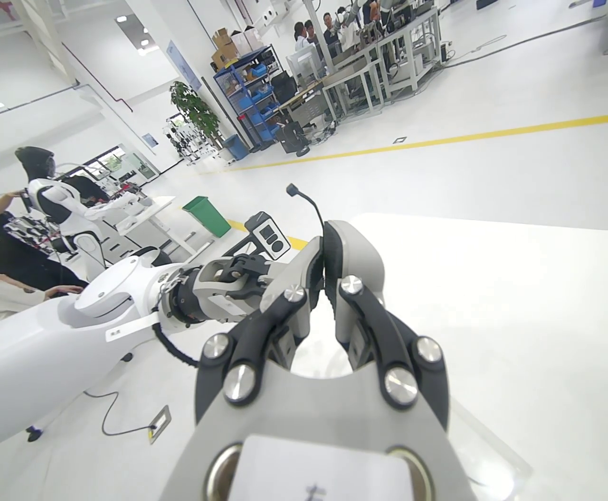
Please report the distance between the lens and the point at (475, 245).
(A) 0.37 m (B) 0.13 m (C) 0.19 m (D) 0.26 m
A
Please report the distance between the lens and the point at (466, 15).
(A) 4.41 m (B) 2.08 m
A
Please report the distance between the lens and the point at (561, 39).
(A) 1.18 m (B) 4.94 m (C) 2.42 m (D) 10.11 m
C
Please report the distance between the lens and the point at (500, 318).
(A) 0.41 m (B) 0.13 m (C) 0.19 m (D) 0.28 m
D
Please report the distance between the lens and the point at (352, 33).
(A) 0.81 m (B) 1.66 m (C) 3.38 m
C
Please report the distance between the lens and the point at (273, 189).
(A) 3.01 m (B) 6.29 m
A
The point at (466, 15) to the point at (561, 39), how far?
(A) 1.62 m (B) 3.06 m
B
